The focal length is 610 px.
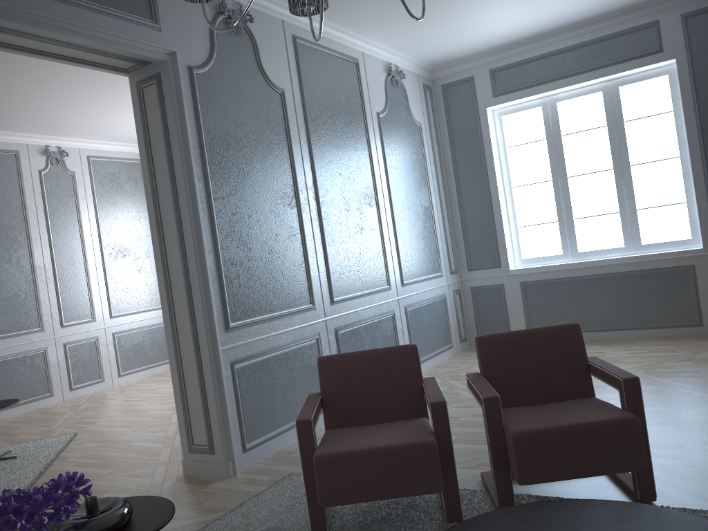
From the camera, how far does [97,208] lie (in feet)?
22.6

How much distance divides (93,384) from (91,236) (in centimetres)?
161

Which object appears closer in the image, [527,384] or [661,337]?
[527,384]

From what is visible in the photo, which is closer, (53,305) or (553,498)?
(553,498)

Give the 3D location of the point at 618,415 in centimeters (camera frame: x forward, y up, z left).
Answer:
(214, -56, -92)

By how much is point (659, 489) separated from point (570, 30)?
13.7ft

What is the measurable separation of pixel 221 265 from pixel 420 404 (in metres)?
1.33

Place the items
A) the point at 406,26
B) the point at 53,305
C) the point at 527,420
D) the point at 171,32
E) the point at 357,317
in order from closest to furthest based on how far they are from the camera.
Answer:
the point at 527,420, the point at 171,32, the point at 357,317, the point at 406,26, the point at 53,305

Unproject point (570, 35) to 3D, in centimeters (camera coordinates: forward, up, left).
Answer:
(533, 191, -189)

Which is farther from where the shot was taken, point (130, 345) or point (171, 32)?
point (130, 345)

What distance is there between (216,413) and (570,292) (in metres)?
3.56

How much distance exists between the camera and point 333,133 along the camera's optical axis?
4412 millimetres

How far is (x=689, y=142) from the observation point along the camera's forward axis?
493 centimetres

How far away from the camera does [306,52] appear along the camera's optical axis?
13.9 feet

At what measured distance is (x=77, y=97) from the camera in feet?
17.4

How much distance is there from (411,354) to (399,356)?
49 mm

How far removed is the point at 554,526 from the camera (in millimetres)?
1668

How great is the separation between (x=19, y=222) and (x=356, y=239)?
3.73m

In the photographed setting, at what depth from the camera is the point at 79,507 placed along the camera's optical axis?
5.74 feet

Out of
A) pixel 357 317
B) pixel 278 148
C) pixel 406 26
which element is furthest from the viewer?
pixel 406 26

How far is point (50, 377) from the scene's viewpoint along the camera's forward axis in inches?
243

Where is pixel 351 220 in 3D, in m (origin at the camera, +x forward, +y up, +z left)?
(4.47, 0.25, 0.02)

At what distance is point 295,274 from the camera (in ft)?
12.6
